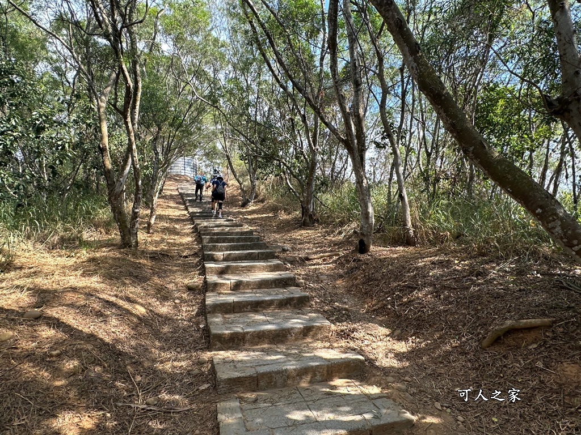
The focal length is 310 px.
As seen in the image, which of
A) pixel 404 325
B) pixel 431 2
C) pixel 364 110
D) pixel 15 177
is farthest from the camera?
pixel 364 110

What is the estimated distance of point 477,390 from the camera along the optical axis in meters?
2.53

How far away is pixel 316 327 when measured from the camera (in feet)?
11.4

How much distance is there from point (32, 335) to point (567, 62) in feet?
16.0

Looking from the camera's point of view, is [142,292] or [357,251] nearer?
[142,292]

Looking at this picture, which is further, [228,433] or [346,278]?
[346,278]

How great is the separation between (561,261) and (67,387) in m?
4.67

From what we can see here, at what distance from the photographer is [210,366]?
2883 mm

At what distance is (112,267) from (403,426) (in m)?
3.91

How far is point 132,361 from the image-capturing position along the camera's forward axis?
2.79 meters

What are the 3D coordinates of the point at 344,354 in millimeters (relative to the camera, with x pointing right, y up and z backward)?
(521, -1336, -3029)

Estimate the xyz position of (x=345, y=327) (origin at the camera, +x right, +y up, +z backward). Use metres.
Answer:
(0.65, -1.29, -3.65)

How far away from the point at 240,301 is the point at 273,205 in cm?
840

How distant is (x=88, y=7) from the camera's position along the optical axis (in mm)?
7367

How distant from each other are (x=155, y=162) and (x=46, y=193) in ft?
9.43

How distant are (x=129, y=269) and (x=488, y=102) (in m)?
6.89

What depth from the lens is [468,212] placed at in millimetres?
4938

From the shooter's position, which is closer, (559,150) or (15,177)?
(15,177)

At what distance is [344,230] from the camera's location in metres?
6.82

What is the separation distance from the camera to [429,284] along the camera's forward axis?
374 cm

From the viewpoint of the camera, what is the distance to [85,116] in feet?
20.5

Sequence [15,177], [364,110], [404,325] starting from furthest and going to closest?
[364,110], [15,177], [404,325]

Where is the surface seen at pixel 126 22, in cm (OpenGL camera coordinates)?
(-246, 292, -467)
